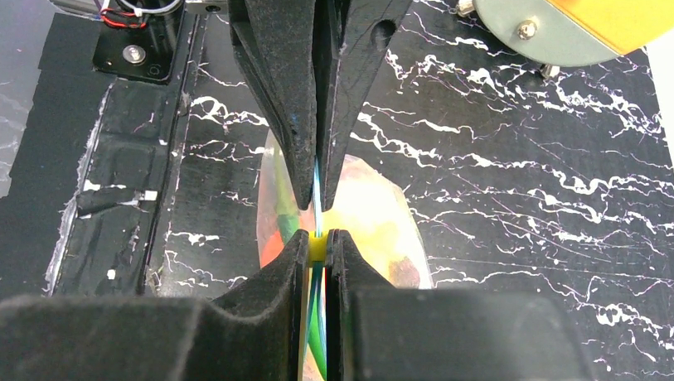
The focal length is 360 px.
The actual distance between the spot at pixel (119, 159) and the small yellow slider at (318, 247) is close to 28.2 cm.
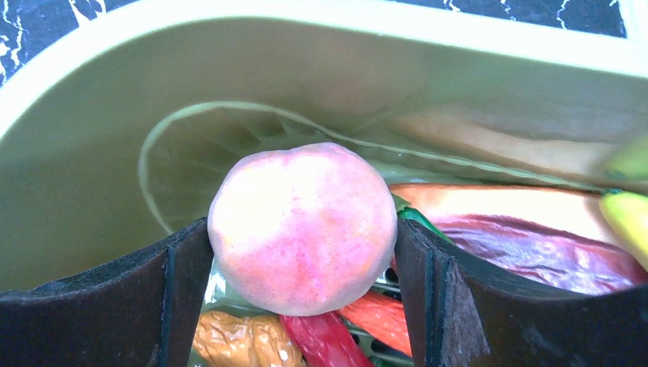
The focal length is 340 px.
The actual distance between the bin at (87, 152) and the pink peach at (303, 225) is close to 6.9 cm.
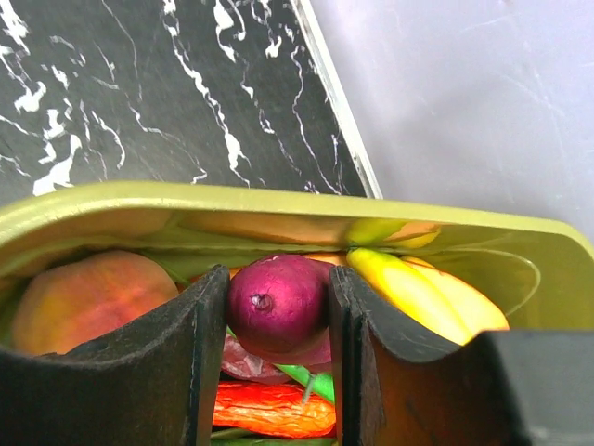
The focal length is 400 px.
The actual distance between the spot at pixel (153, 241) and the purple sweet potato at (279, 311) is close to 11.2 cm.
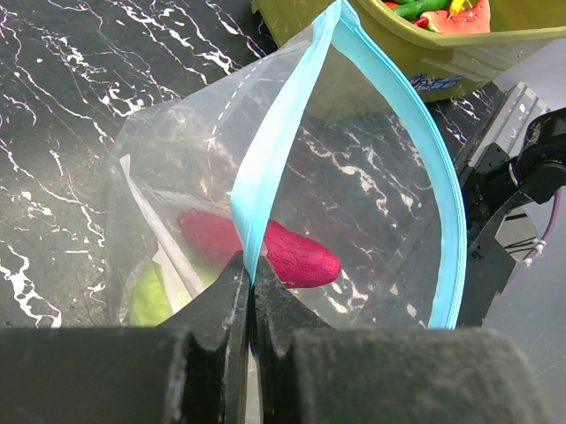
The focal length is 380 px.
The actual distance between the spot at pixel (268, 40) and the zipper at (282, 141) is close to 43.0 cm.
